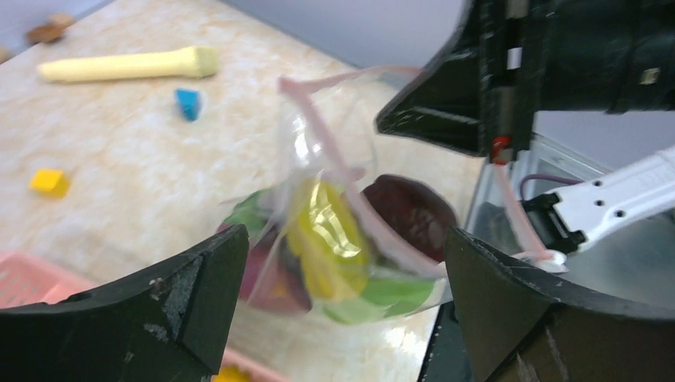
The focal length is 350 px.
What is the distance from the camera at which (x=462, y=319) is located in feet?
0.407

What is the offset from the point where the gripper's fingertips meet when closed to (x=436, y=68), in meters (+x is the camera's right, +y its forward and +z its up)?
(0.054, 0.049, 0.090)

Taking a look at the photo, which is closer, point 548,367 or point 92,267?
point 548,367

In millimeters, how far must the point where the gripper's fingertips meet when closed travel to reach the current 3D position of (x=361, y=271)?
84

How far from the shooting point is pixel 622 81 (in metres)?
0.152

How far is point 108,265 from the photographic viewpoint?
0.388 meters

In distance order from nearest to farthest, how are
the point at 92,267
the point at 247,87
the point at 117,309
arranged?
the point at 117,309 < the point at 92,267 < the point at 247,87

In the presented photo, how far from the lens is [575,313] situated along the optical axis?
64 millimetres

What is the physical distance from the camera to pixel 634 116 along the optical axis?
566 millimetres

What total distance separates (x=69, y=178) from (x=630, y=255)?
0.832 metres

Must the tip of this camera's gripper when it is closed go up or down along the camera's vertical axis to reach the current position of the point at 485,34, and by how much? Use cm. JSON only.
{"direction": "up", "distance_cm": 9.4}

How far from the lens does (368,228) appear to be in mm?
218

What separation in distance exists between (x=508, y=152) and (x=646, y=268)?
0.555 metres

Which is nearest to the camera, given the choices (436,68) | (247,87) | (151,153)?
(436,68)

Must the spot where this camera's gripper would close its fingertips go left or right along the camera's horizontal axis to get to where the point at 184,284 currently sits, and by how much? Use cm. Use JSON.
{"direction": "left", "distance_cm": 4.3}

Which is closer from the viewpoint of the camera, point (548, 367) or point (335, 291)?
point (548, 367)

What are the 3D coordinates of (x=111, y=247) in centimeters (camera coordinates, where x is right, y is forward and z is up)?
(-27.1, 39.8, -6.6)

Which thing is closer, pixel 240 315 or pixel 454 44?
pixel 454 44

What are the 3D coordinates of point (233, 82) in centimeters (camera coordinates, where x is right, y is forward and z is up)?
(-18.0, 56.5, 17.9)

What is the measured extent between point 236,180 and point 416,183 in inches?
11.30

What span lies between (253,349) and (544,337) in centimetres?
36.5

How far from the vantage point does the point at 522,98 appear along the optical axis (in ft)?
0.541

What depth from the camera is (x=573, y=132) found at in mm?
630

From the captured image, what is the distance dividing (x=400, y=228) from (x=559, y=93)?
12.9cm

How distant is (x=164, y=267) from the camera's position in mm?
96

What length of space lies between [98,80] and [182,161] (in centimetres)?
19.1

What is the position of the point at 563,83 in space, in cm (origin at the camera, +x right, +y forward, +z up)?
(10.4, 16.2, 5.1)
